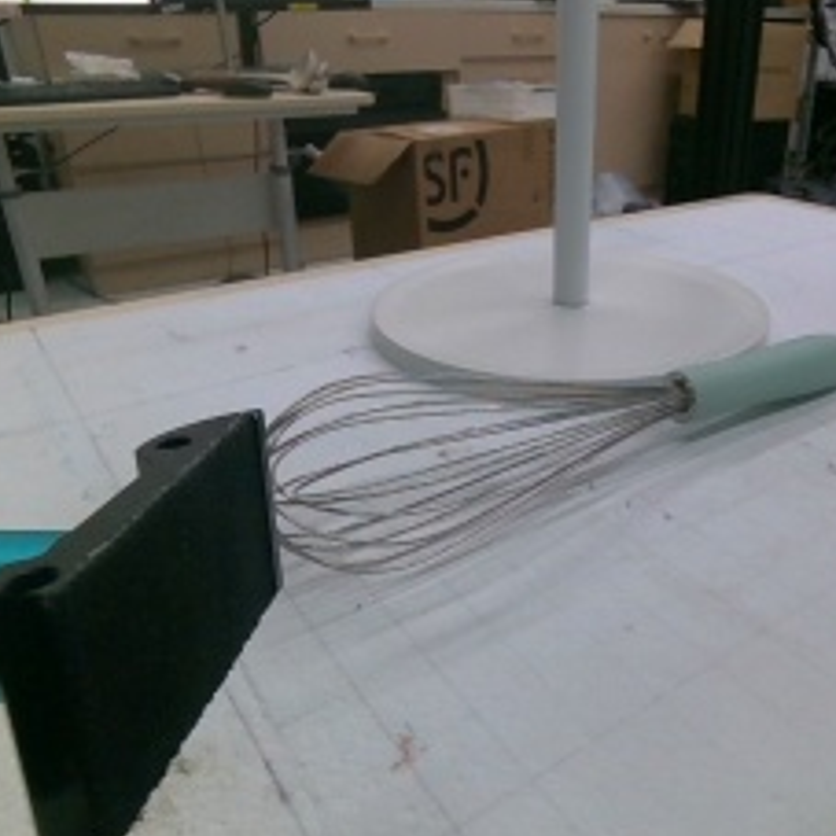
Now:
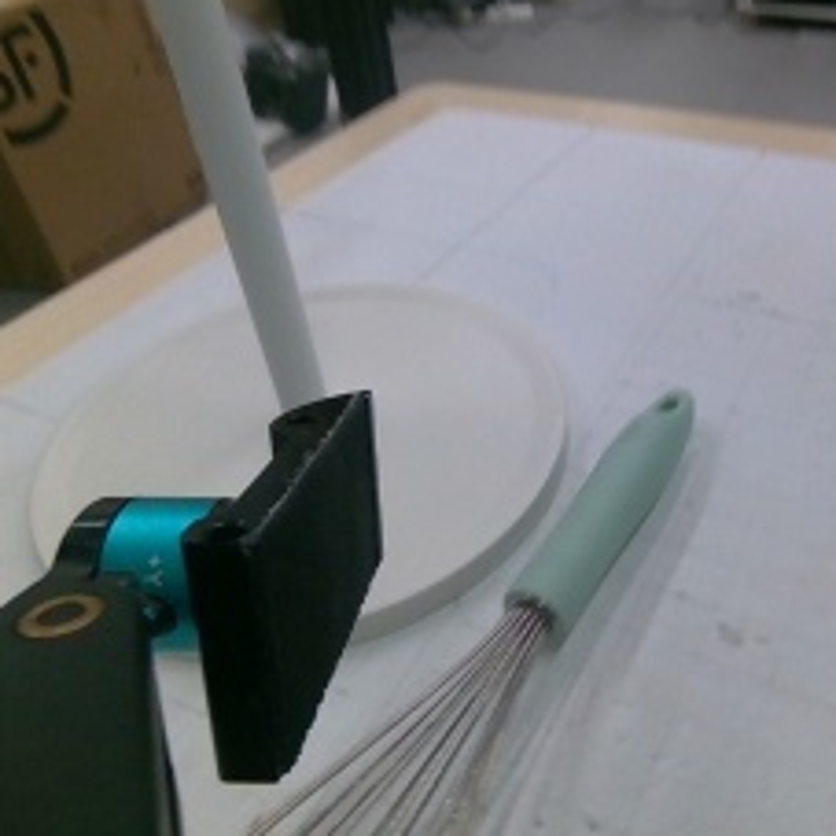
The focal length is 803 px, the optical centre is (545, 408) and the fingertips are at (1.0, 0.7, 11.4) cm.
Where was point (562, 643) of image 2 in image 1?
[694, 439]
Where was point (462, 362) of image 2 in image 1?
[696, 303]
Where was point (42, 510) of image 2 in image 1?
[381, 309]
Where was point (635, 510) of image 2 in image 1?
[795, 380]
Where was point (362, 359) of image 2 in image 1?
[623, 291]
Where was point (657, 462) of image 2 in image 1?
[822, 360]
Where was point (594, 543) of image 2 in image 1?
[745, 377]
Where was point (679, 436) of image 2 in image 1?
out of view
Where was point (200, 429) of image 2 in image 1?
[497, 295]
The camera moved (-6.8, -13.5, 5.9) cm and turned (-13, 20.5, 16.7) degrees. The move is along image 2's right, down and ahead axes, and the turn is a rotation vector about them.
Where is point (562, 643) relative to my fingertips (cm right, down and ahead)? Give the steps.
Match in image 1: (694, 439)
Lens distortion: small
Corrected for the turn = (694, 439) rotated by (13, -20.5, -16.7) degrees = (382, 253)
Shift in y = 253 - 643 = -390 px
Pixels from centre = 253 - 408 = -155 px
Depth = (focal length × move down - pixels from centre × move ahead) / shift = (803 × (-13.5) - (-155) × 5.9) / (-390) = (-10840.5 - (-914.5)) / (-390) = -9926 / (-390) = 25.5 cm
Right of the camera = (x - centre x) × depth / focal length = (562 - 545) × 25.5 / 803 = 0.5 cm
Down from the camera = (y - centre y) × depth / focal length = (643 - 408) × 25.5 / 803 = 7.5 cm
From the fingertips = (right, down, depth) - fingertips = (0.5, 7.5, 25.5) - (1.0, 0.7, 11.4) = (-0.5, 6.8, 14.1) cm
Between the fingers? no
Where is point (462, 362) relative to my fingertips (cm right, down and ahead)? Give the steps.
Match in image 1: (696, 303)
Lens distortion: small
Corrected for the turn = (696, 303) rotated by (13, -20.5, -16.7) degrees = (341, 109)
Shift in y = 109 - 362 = -253 px
Pixels from centre = 109 - 408 = -299 px
Depth = (focal length × move down - pixels from centre × move ahead) / shift = (803 × (-13.5) - (-299) × 5.9) / (-253) = (-10840.5 - (-1764.1)) / (-253) = -9076.4 / (-253) = 35.9 cm
Right of the camera = (x - centre x) × depth / focal length = (462 - 545) × 35.9 / 803 = -3.7 cm
Down from the camera = (y - centre y) × depth / focal length = (362 - 408) × 35.9 / 803 = -2.1 cm
From the fingertips = (right, down, depth) - fingertips = (-3.7, -2.1, 35.9) - (1.0, 0.7, 11.4) = (-4.7, -2.8, 24.5) cm
Between the fingers? no
